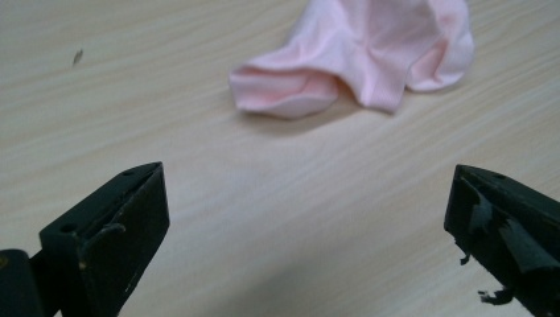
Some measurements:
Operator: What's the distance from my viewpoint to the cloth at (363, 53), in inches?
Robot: 8.0 inches
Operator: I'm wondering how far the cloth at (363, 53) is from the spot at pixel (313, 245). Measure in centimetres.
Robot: 13.9 centimetres
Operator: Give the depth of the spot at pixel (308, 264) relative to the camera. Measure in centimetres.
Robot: 14.3 centimetres
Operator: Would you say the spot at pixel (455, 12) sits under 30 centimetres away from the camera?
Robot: yes
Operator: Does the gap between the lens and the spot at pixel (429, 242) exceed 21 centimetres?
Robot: no
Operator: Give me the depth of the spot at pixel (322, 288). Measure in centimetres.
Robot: 13.8 centimetres
